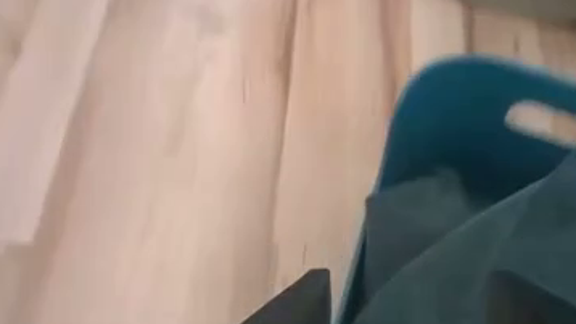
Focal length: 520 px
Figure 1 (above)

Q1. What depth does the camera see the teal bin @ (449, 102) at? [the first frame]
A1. It's about 272 millimeters away.

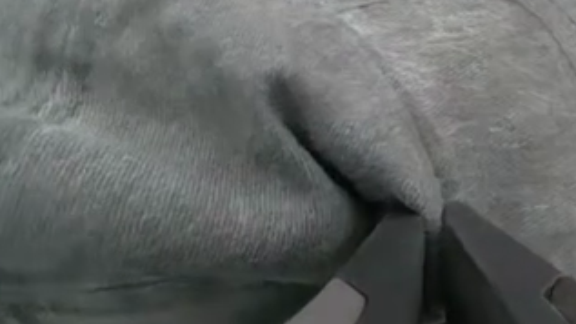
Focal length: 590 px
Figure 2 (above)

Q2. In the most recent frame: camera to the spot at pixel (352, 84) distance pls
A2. It's 100 millimeters away.

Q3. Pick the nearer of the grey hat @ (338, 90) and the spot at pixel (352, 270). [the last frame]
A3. Looks like the spot at pixel (352, 270).

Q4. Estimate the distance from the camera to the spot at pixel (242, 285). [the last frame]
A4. I'd estimate 107 millimeters.

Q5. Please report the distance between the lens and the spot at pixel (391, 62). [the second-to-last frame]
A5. About 403 millimeters.

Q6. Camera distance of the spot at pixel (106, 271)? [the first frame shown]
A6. It's 316 millimeters away.

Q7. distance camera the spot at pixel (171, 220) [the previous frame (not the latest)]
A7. Around 333 millimeters.

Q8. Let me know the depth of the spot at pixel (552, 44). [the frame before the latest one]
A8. It's about 422 millimeters away.

